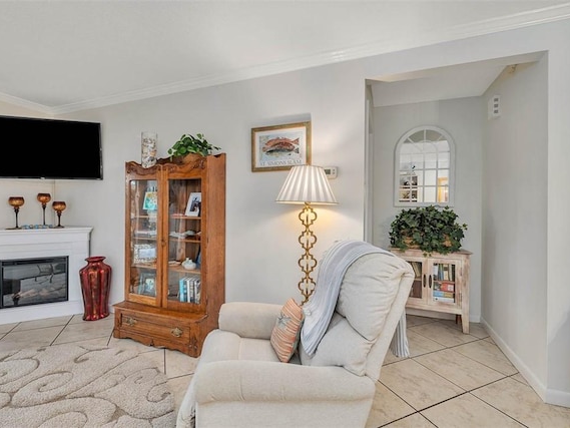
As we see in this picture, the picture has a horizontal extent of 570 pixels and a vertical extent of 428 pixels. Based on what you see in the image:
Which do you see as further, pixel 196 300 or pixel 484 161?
pixel 484 161

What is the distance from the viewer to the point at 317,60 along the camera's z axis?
8.24ft

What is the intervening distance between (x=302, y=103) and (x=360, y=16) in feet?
2.56

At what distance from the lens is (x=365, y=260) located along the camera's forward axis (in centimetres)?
144

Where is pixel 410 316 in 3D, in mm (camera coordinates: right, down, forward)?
(1489, 1219, 3557)

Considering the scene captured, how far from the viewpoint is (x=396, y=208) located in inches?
143

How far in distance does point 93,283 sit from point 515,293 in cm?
403

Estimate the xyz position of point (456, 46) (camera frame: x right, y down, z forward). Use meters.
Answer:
(1.24, -1.22, 2.18)

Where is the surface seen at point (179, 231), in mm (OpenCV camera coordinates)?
(-1000, 162, 2778)

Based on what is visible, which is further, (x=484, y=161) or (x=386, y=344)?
(x=484, y=161)

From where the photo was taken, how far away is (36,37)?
2201 mm

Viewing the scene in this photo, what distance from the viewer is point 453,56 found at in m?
2.19

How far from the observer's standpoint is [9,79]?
115 inches

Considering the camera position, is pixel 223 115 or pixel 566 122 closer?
pixel 566 122

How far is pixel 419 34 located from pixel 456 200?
6.35 feet

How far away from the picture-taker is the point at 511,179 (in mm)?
2517

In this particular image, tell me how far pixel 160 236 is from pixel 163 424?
1.53 meters

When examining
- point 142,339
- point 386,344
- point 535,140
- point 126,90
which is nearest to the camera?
point 386,344

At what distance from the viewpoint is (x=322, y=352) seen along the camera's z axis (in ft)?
4.61

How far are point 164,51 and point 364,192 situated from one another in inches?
79.7

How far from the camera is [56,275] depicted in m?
3.41

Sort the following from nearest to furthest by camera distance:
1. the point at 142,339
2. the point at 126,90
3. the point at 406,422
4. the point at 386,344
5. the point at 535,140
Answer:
the point at 386,344
the point at 406,422
the point at 535,140
the point at 142,339
the point at 126,90

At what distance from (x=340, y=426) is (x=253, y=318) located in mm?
797
